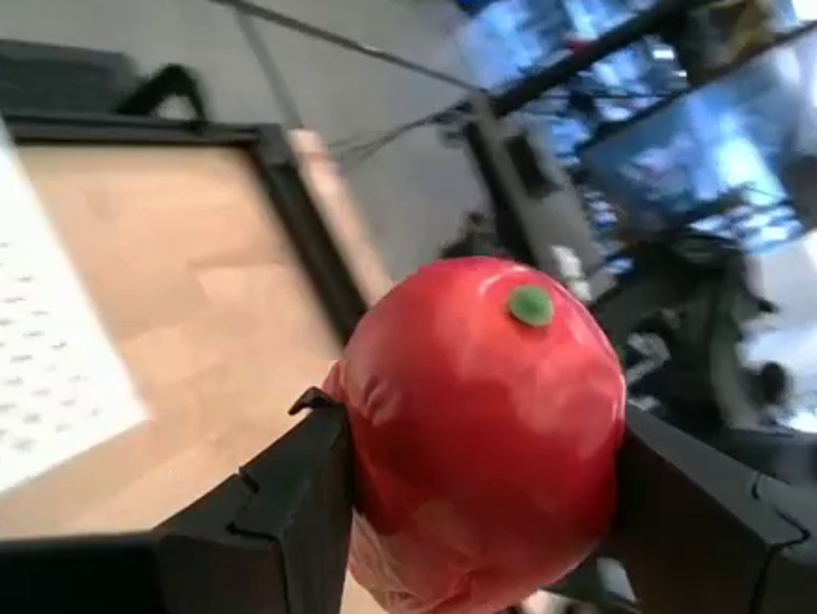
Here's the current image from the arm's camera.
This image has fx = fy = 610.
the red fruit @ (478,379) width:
0.041m
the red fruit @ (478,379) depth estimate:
0.082m
